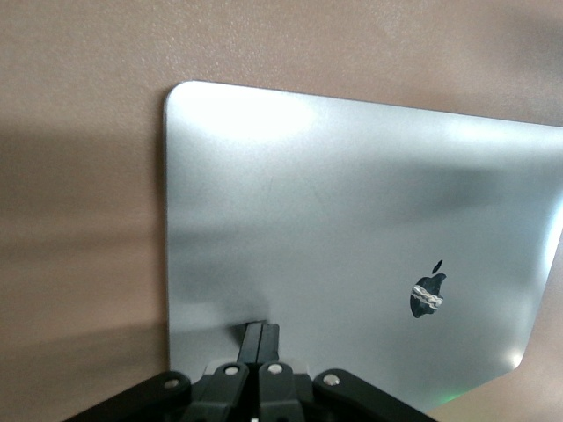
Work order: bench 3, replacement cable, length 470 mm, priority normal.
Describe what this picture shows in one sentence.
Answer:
A closed silver laptop with a dark apple-shaped logo lies on a brown surface, with a black gripper at the bottom of the view.
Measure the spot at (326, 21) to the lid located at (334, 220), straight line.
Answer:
Looks like 8.7 cm.
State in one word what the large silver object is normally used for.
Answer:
Computing
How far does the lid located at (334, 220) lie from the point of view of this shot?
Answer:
Around 16.6 cm.
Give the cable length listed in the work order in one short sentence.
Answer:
The cable length is 470 mm.
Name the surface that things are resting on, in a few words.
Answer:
A smooth, shiny brown surface
